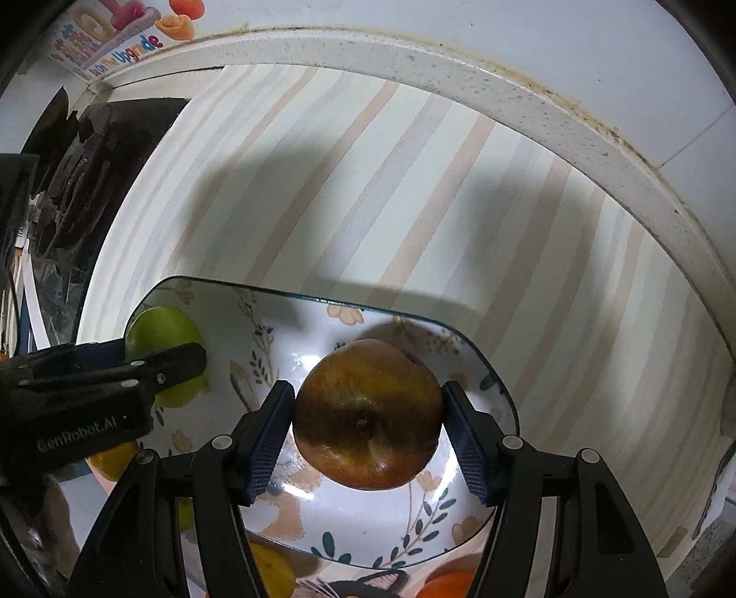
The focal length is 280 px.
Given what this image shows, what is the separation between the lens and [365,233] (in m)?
0.170

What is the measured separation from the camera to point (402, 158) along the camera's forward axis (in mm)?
173

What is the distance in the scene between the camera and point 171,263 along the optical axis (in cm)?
19.2

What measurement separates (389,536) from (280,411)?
0.396 feet

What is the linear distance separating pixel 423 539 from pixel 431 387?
10.9 centimetres

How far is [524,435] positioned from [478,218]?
13.8 cm

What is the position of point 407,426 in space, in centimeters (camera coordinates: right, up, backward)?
(1.4, -4.5, -9.3)

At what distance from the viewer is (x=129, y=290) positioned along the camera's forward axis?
0.198 metres

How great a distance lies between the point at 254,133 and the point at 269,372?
19.0cm

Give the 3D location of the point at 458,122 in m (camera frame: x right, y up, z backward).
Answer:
(0.066, 0.129, -0.171)

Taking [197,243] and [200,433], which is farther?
[197,243]

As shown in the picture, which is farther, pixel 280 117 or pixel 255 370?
pixel 280 117

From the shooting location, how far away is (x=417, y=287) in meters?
0.162

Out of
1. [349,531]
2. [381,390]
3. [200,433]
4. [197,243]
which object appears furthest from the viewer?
[197,243]

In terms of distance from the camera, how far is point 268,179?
0.186m

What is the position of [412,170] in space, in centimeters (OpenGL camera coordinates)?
(2.9, 8.4, -17.1)

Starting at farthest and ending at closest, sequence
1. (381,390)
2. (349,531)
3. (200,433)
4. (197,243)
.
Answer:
1. (197,243)
2. (200,433)
3. (349,531)
4. (381,390)

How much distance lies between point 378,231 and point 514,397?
0.425 feet

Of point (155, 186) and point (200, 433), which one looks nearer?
point (200, 433)

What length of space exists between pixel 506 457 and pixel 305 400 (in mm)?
73

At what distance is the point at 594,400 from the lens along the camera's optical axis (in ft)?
0.446

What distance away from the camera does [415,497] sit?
0.138 meters

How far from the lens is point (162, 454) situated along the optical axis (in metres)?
0.153
